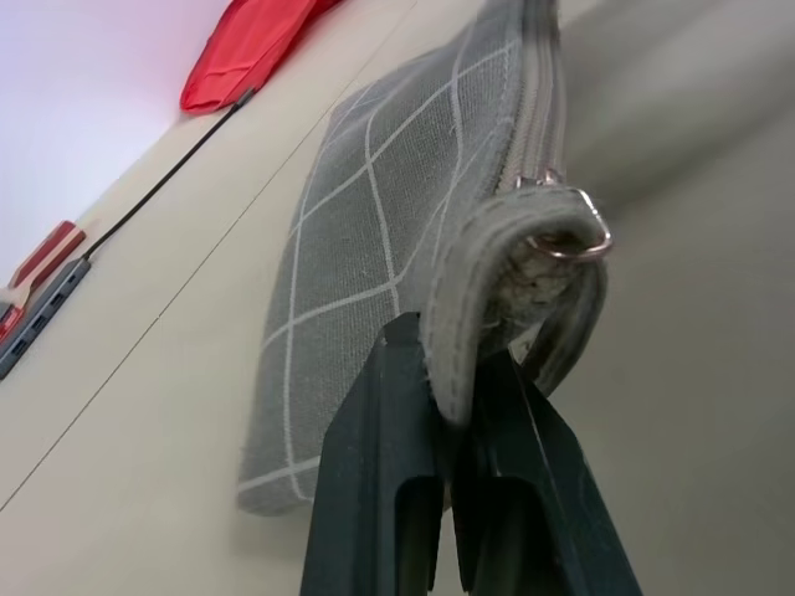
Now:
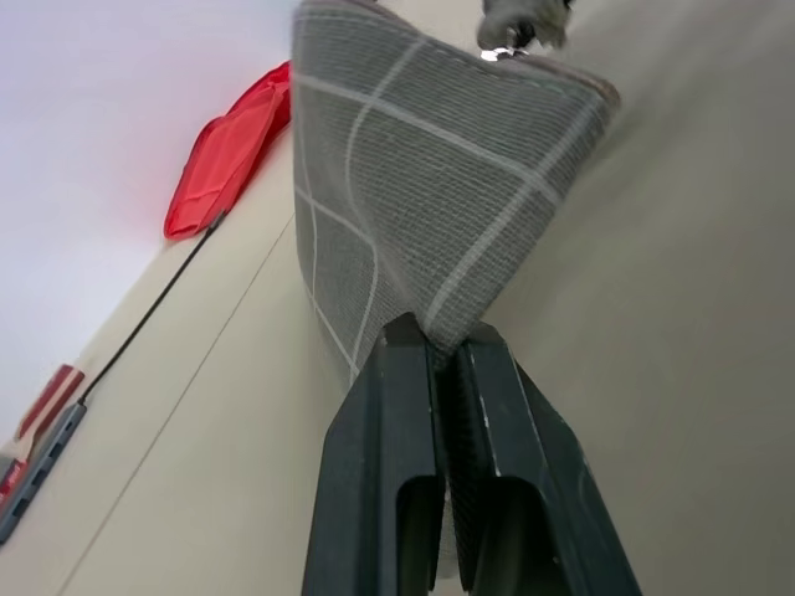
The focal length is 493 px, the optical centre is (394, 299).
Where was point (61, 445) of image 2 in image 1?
[63, 296]
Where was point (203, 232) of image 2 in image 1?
[226, 109]
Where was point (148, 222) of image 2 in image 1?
[165, 91]
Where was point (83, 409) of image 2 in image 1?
[87, 265]
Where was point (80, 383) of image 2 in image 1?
[80, 242]
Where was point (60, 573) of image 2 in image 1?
[65, 409]
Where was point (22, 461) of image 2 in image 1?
[20, 307]
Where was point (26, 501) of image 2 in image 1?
[26, 343]
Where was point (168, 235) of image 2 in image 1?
[184, 108]
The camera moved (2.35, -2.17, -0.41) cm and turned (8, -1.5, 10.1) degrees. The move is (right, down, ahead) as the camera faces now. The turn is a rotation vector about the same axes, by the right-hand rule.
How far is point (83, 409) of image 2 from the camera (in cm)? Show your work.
In image 1: (87, 265)
Lens distortion: small
With the camera's turn undone = (87, 265) rotated by (-8, 1.5, -10.1) degrees = (107, 386)
Parallax in x = 107 − 83 = 24 px
Pixels from centre = 107 − 394 = -287 px
Depth = (focal length × move right − pixels from centre × move ahead) / parallax = (493 × 2.35 − (-287) × (-0.41)) / 24 = (1158.55 − 117.67) / 24 = 1040.88 / 24 = 43.4 cm
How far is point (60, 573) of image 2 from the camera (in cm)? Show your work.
In image 1: (65, 409)
Lens distortion: small
With the camera's turn undone = (65, 409) rotated by (-8, 1.5, -10.1) degrees = (99, 539)
Parallax in x = 99 − 60 = 39 px
Pixels from centre = 99 − 394 = -295 px
Depth = (focal length × move right − pixels from centre × move ahead) / parallax = (493 × 2.35 − (-295) × (-0.41)) / 39 = (1158.55 − 120.95) / 39 = 1037.6 / 39 = 26.6 cm
